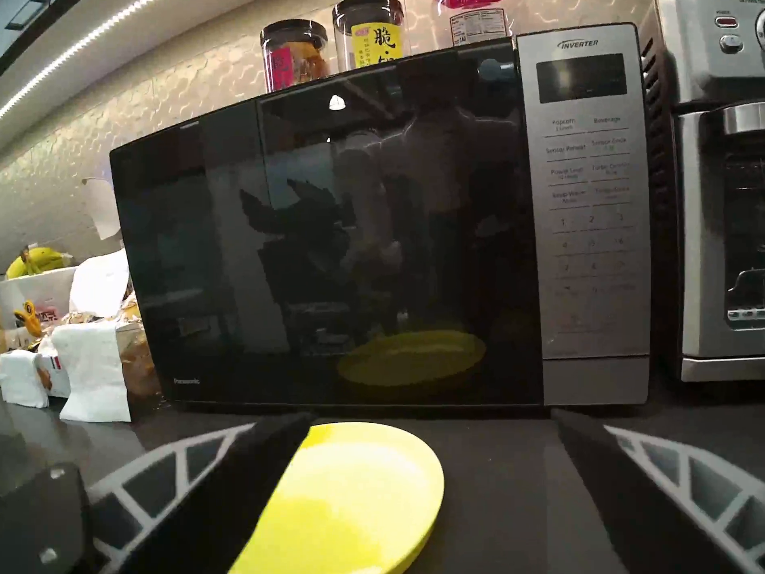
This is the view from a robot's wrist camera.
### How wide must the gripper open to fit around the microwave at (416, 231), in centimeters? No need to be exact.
28 centimeters.

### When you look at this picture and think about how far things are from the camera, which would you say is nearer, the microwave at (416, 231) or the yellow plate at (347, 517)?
The yellow plate.

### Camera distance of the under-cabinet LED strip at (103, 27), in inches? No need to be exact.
22 inches.

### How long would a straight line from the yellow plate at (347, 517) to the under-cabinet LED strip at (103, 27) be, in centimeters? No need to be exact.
93 centimeters.

